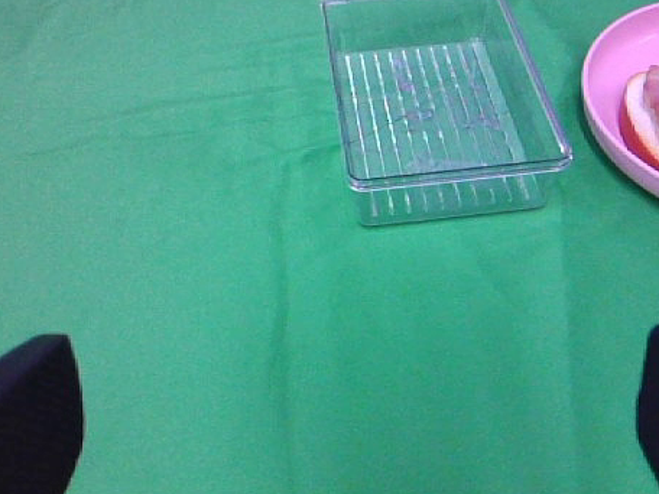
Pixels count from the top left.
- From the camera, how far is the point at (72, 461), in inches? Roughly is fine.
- About 5 in
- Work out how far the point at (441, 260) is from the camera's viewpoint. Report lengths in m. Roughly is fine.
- About 0.43 m
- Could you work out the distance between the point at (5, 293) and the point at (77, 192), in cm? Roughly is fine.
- About 8 cm
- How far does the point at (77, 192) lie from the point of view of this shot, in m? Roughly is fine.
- About 0.48 m
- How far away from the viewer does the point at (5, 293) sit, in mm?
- About 434 mm
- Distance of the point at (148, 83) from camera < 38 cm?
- No
